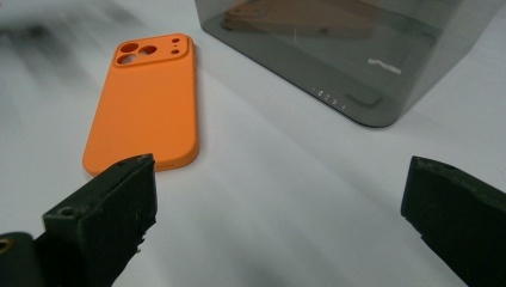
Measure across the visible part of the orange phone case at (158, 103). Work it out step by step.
True span ~ 7.6 cm
Edge pixels: (98, 106), (196, 102)
Apparent span = sqrt((196 - 98)**2 + (106 - 102)**2) = 98 px
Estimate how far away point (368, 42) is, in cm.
24.2
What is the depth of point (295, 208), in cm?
14.7
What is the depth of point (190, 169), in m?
0.169
